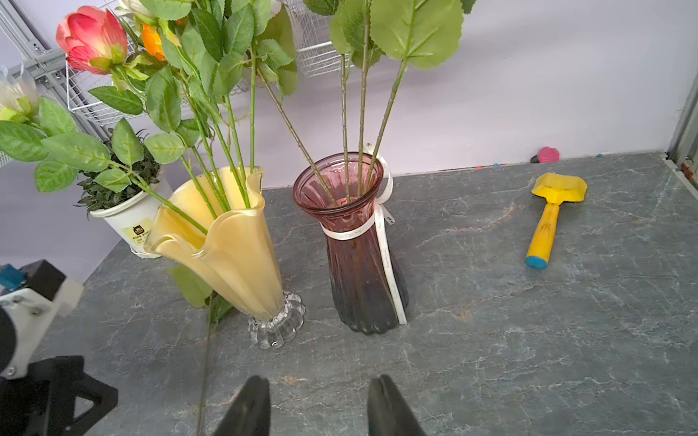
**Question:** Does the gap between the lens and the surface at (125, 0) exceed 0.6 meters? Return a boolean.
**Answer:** false

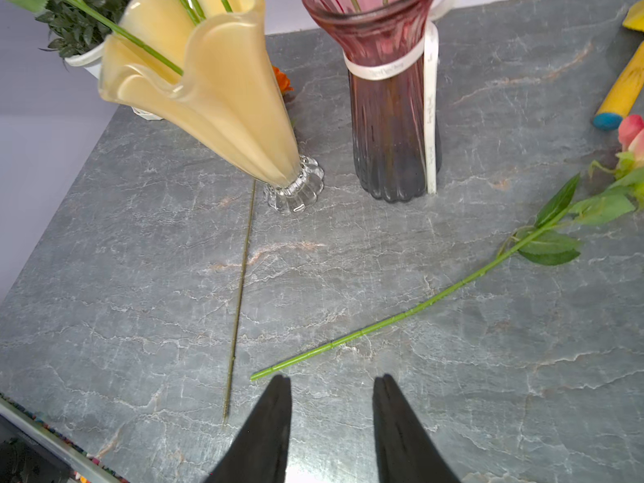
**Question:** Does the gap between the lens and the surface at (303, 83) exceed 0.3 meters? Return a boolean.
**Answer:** true

